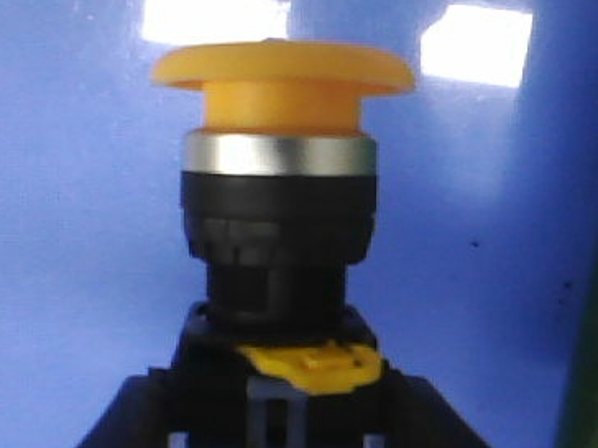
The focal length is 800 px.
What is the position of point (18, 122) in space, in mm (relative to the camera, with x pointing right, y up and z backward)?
(-79, 29, -228)

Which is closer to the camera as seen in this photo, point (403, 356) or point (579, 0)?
point (579, 0)

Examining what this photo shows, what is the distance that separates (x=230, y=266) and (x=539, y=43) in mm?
126

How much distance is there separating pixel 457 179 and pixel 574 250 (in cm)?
3.6

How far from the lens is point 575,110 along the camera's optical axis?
0.210 m

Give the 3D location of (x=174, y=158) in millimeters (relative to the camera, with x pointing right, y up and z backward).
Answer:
(-35, 19, -226)

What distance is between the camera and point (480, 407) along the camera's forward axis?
23.2 centimetres

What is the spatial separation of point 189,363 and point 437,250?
0.400ft

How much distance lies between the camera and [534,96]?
210 mm

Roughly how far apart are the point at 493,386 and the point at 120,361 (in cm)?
11.0

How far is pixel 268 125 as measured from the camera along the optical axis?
4.43 inches

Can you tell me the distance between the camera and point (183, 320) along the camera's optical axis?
239 millimetres

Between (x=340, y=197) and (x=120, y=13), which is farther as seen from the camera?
(x=120, y=13)

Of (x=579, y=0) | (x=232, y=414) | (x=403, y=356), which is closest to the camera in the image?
(x=232, y=414)

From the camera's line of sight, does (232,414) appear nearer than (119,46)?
Yes

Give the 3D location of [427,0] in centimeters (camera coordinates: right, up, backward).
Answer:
(3.3, 5.7, -20.9)

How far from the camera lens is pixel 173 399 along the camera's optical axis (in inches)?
4.42

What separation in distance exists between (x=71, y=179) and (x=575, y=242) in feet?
0.461

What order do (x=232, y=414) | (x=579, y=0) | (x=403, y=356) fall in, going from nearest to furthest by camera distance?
(x=232, y=414), (x=579, y=0), (x=403, y=356)

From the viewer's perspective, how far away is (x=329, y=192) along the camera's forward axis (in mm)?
113

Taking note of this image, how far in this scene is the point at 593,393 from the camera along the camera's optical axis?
169mm

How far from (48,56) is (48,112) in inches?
0.60

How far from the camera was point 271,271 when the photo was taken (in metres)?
0.115
